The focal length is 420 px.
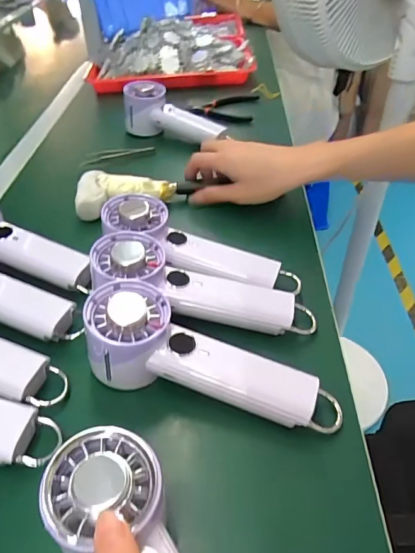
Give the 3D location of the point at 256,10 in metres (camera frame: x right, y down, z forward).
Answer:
(0.132, -0.740, 1.230)

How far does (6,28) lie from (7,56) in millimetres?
221

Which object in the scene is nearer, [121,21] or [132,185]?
[132,185]

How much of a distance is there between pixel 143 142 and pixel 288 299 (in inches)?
17.37

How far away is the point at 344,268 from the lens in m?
0.825

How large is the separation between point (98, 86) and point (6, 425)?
71.4 cm

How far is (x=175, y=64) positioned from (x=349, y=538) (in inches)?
32.51

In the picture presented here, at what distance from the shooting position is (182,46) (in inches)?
33.45

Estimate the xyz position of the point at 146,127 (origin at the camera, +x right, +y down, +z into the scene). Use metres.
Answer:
(-0.097, -0.231, 0.660)

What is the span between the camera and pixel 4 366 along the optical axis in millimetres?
305

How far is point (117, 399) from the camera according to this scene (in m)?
0.316

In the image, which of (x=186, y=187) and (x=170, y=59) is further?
(x=170, y=59)

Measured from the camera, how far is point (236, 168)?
47.6 cm

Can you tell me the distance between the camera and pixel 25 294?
0.361 metres

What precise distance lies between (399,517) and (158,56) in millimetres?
834

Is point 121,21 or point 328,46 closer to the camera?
point 328,46

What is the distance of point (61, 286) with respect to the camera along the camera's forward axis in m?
0.390

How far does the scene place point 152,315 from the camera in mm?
305

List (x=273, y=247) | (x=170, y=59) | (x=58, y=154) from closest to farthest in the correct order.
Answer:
(x=273, y=247)
(x=58, y=154)
(x=170, y=59)

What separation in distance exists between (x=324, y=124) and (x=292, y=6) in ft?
3.556

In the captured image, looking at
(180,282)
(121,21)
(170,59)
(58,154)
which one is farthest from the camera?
(121,21)

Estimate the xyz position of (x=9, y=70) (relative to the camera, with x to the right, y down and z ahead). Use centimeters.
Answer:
(-101.1, -103.6, 210.8)

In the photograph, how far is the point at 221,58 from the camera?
0.862m
